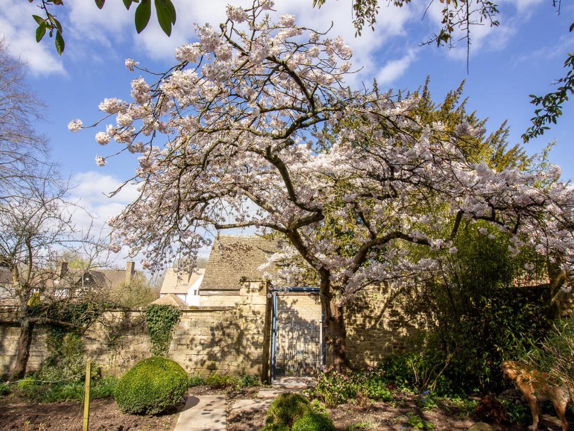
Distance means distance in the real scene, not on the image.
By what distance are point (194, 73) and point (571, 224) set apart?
563 cm

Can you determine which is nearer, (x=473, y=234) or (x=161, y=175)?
(x=161, y=175)

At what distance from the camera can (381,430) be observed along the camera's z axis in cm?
499

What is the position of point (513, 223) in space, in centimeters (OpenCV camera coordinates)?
(375, 13, 612)

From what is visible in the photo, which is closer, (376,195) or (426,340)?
(376,195)

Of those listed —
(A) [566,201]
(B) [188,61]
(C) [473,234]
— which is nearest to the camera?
(B) [188,61]

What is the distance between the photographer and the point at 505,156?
1328 centimetres

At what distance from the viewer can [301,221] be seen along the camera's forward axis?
647 cm

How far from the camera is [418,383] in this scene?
699 cm

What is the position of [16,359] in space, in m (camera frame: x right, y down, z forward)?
(-6.31, 3.35, 8.71)

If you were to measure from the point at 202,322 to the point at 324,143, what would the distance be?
5.44m

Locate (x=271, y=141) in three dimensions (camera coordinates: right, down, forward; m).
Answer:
(-0.22, -1.05, 5.26)

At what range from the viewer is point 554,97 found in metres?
3.86

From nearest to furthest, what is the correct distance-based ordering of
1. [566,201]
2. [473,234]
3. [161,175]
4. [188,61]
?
[188,61] → [566,201] → [161,175] → [473,234]

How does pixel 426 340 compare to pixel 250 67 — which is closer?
pixel 250 67

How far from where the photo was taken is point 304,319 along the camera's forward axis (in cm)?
1149

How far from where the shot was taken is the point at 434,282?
7824mm

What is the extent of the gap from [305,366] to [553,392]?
22.6 feet

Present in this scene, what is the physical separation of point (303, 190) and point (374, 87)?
2.05 meters

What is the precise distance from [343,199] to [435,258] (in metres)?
2.96

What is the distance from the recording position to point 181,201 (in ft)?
19.5

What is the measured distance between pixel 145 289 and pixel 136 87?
14.7m

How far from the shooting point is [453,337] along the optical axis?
696 centimetres
